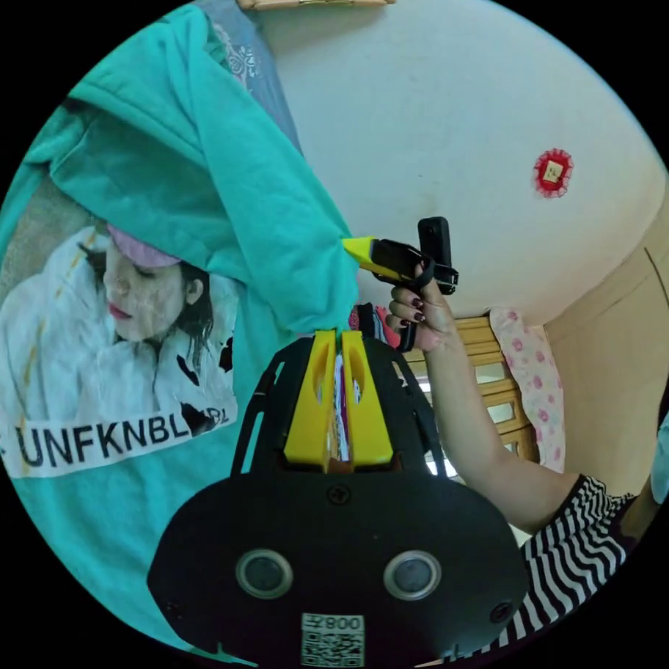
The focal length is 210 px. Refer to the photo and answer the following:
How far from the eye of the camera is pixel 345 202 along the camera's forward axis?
0.82 metres

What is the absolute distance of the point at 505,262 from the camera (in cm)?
116.3

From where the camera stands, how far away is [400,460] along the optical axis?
2.30 inches

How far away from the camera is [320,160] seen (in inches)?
24.84

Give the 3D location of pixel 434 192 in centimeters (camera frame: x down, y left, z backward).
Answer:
(-66.0, -45.7, -75.5)

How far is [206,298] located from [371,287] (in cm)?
138.7

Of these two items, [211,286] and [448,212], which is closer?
[211,286]

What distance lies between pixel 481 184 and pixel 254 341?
1146mm

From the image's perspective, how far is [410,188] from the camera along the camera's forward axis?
748 mm

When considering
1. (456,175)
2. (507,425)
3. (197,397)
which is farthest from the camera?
(507,425)

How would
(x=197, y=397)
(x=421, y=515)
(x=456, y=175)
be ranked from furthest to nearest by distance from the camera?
(x=456, y=175) → (x=197, y=397) → (x=421, y=515)

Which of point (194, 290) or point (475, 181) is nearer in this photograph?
point (194, 290)

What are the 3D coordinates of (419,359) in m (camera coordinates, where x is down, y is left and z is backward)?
(0.221, -0.749, -1.723)

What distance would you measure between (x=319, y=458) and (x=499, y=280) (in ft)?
6.47

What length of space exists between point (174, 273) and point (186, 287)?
0.066 ft

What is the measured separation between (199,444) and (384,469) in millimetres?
192

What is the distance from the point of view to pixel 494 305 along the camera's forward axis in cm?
175.5

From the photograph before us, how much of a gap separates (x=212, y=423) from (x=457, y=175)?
45.05 inches

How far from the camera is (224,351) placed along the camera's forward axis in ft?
0.74

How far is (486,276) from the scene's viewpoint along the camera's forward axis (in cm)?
131.9

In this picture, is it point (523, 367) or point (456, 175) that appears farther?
point (523, 367)

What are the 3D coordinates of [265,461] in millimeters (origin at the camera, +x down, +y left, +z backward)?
(42, 23, -58)

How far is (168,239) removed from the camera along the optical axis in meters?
0.14
